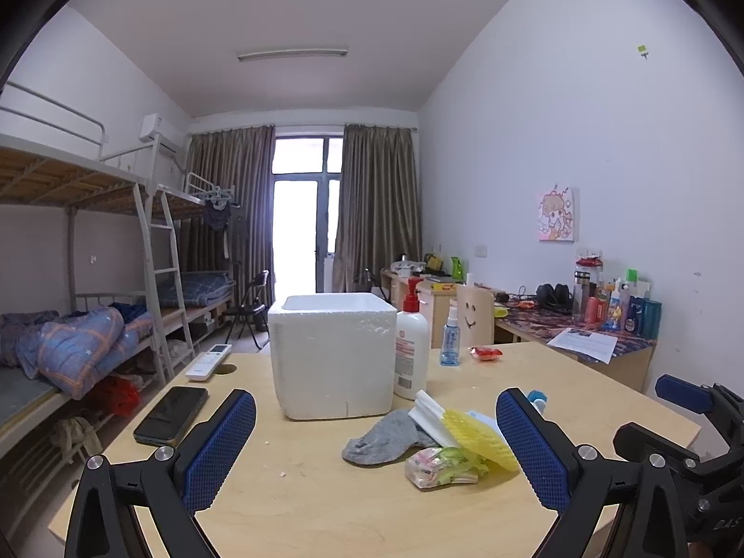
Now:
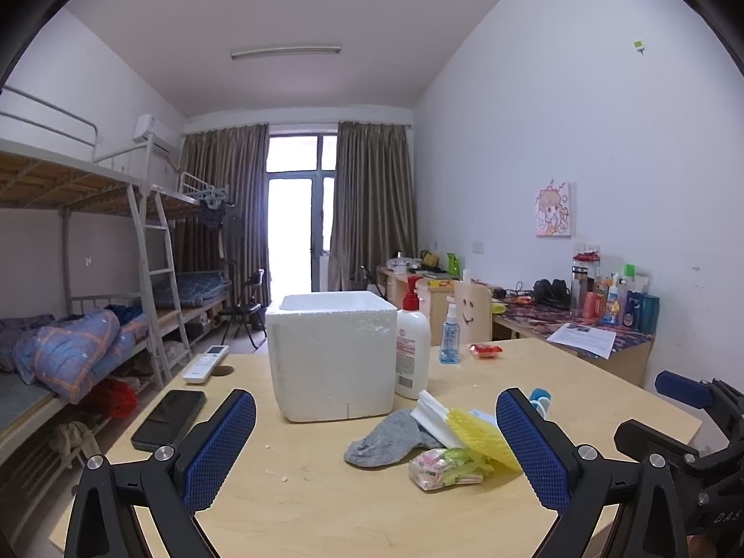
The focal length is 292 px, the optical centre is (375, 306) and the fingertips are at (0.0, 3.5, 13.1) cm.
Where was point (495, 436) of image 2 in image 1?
[489, 436]
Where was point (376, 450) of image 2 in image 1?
[373, 448]
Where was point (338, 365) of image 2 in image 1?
[337, 364]
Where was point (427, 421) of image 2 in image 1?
[424, 420]
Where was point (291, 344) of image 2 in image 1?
[292, 343]
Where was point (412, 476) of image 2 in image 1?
[408, 474]
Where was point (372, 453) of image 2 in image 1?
[370, 451]
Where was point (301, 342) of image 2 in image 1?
[302, 341]
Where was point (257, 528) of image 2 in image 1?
[250, 522]
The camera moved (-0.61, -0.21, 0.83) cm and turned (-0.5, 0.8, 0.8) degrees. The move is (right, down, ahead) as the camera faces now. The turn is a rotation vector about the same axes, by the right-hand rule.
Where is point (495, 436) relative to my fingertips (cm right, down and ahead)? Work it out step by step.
Match in image 1: (489, 436)
Lens distortion: too large to triangulate
Estimated depth ~ 24.6 cm
Right of the camera ~ 11.6 cm
Down from the camera ~ 12.6 cm
From the fingertips = (right, down, depth) - fingertips = (11.6, 12.6, 24.6) - (0.0, 3.5, 13.1) = (11.6, 9.1, 11.5) cm
Would closing now pinch that exact spot? no
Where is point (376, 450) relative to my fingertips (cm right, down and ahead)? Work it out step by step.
Match in image 1: (373, 448)
Lens distortion: small
With the camera's turn undone = (373, 448) rotated by (0.5, -0.8, -0.8) degrees = (371, 445)
Parallax in x = 371 - 376 = -5 px, too small to triangulate
Estimated depth ~ 30.4 cm
Right of the camera ~ 0.1 cm
Down from the camera ~ 16.4 cm
From the fingertips = (right, down, depth) - fingertips = (0.1, 16.4, 30.4) - (0.0, 3.5, 13.1) = (0.1, 12.9, 17.3) cm
Would closing now pinch that exact spot? no
